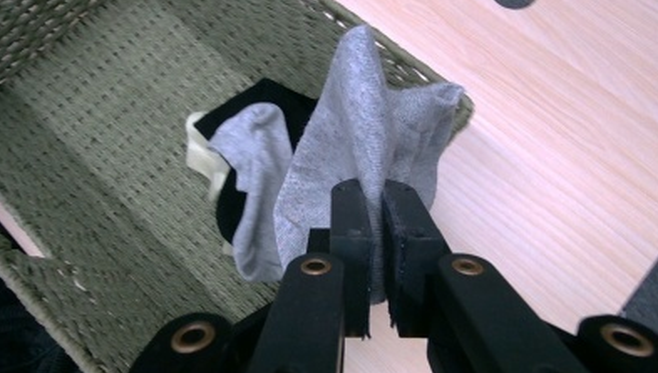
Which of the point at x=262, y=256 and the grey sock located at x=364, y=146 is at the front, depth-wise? The grey sock located at x=364, y=146
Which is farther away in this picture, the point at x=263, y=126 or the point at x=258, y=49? The point at x=258, y=49
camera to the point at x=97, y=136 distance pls Approximately 0.358m
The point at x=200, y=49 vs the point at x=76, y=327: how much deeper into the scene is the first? Approximately 0.160m
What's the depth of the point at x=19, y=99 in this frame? Approximately 0.372m
